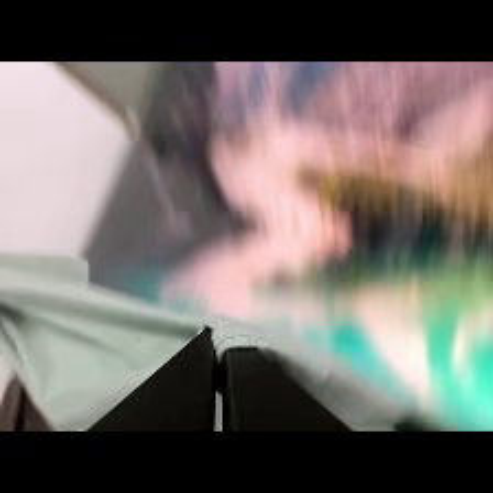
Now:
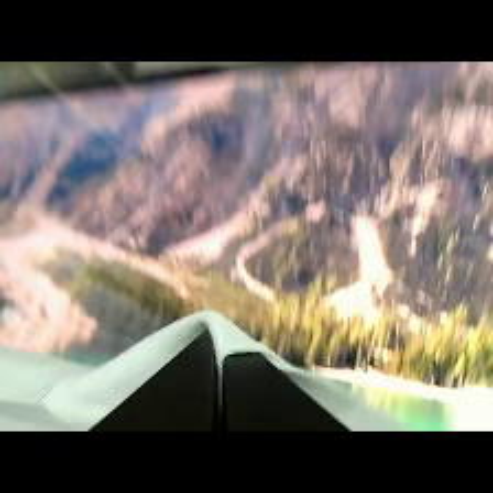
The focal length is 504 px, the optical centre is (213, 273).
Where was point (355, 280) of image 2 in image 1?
out of view
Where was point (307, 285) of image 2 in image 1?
out of view
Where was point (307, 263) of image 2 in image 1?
out of view
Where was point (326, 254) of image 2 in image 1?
out of view
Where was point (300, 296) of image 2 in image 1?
out of view
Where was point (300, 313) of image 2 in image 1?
out of view
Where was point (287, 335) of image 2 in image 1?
out of view
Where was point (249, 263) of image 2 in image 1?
out of view
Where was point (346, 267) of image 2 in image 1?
out of view
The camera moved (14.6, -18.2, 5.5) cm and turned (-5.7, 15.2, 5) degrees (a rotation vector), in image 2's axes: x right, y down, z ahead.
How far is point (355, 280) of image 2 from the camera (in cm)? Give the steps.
Match in image 1: out of view, so can't triangulate
Depth by eye ≈ 54.5 cm
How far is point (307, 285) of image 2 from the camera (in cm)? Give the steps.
Match in image 1: out of view, so can't triangulate
Depth by eye ≈ 56.8 cm
